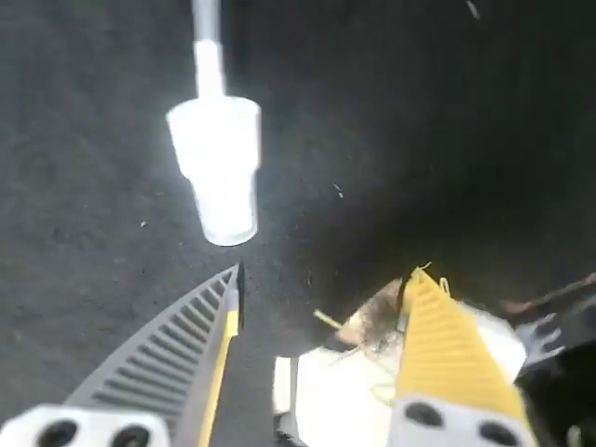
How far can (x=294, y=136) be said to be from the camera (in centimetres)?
13.5

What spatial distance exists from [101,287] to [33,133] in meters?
0.061

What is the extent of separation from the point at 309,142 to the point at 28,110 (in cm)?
8.4

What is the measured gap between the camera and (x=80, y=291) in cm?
16.0

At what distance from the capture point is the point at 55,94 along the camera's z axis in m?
0.122

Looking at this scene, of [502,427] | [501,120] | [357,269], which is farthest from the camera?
[357,269]

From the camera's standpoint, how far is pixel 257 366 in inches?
7.51

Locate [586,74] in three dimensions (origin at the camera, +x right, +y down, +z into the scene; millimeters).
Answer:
(94, -45, 133)

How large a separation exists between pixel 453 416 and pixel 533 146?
4.19 inches

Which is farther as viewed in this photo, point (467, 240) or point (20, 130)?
point (467, 240)

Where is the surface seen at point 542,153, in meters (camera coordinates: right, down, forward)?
(0.087, -0.022, 0.146)

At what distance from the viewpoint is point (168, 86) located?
12.5cm

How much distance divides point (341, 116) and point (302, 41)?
0.084 feet

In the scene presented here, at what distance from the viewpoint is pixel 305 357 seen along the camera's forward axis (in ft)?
0.620

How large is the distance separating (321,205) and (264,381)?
95mm

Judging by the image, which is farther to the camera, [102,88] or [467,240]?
[467,240]

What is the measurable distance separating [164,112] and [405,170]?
8.1 cm

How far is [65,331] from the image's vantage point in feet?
0.560

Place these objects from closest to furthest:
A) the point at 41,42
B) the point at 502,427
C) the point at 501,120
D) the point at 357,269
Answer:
the point at 502,427
the point at 41,42
the point at 501,120
the point at 357,269

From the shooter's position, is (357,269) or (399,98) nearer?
(399,98)

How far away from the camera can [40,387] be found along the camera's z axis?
18.7 centimetres

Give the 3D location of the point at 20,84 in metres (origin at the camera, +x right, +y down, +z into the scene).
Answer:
(-0.075, -0.038, 0.120)

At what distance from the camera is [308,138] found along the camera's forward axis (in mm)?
136
